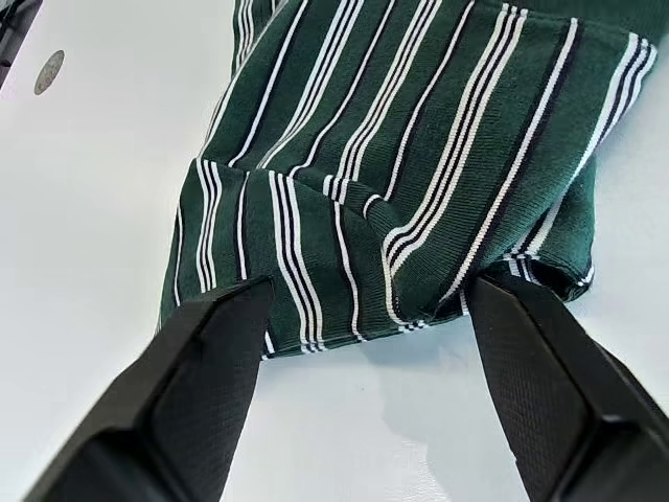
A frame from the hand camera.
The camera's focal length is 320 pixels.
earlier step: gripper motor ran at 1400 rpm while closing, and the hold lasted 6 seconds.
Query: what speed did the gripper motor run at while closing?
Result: 1400 rpm
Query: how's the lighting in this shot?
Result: it's bright and even enough to see everything clearly, with only soft shadows.
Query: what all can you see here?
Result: a green striped cloth, a white surface with a small oval mark, and two black gripper fingers.
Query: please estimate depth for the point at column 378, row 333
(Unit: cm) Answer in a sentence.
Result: The z-distance from the camera to the point at column 378, row 333 is 11.5 centimetres.
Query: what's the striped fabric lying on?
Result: a white surface
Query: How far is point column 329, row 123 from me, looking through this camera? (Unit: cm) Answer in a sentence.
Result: The distance between the camera and point column 329, row 123 comes out to 15.4 centimetres.
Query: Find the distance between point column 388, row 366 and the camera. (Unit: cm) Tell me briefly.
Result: Point column 388, row 366 sits 12.9 centimetres from the camera.
